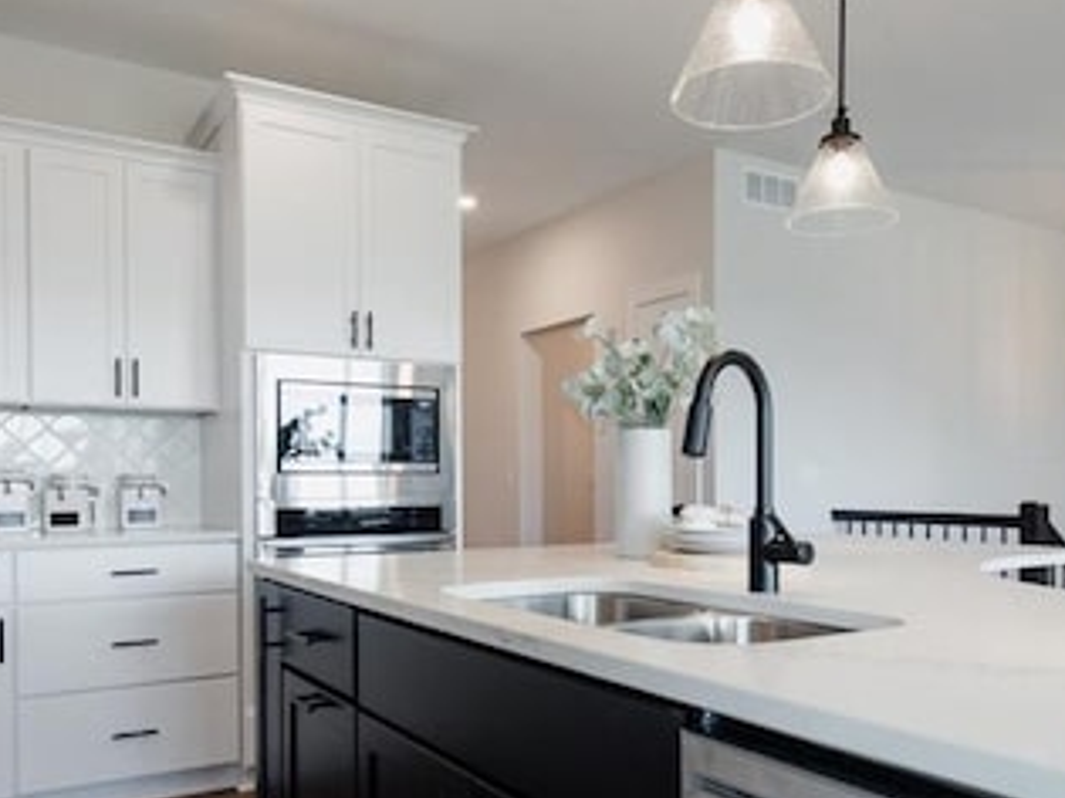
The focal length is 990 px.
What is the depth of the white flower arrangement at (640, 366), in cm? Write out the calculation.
Endpoints: (561, 383), (695, 383)
Physical size: about 29.6 cm
Size in the image = 695 - 561 = 134 px
Depth = focal length * physical size / size in the image = 990 * 29.6 / 134 = 218.7 cm
